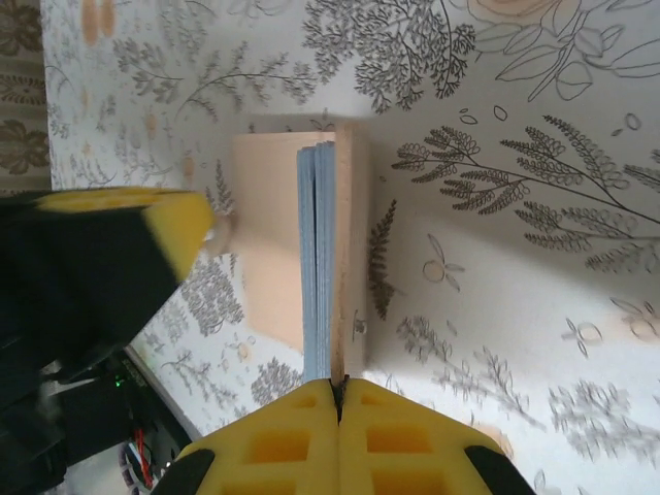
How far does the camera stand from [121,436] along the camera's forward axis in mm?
357

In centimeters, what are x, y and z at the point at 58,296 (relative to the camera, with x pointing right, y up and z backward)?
(-9.7, -1.7, -14.0)

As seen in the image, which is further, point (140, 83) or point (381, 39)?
point (140, 83)

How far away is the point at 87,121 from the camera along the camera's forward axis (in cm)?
37.3

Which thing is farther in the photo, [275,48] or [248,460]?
[275,48]

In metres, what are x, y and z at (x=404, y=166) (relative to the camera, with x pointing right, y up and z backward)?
(0.027, 0.030, -0.150)

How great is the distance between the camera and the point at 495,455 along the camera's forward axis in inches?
2.40

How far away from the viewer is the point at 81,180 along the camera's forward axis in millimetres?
407

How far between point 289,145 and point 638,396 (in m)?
0.16

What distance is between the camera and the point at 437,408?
0.510 feet

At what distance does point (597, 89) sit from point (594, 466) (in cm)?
11.0

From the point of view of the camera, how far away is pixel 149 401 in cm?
34.1

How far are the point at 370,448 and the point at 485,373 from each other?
0.08m

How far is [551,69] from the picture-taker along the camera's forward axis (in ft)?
0.37

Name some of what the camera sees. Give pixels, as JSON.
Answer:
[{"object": "card holder", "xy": [328, 258]}]

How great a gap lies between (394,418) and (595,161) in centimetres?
9.0

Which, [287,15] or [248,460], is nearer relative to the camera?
[248,460]

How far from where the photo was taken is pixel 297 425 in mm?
71
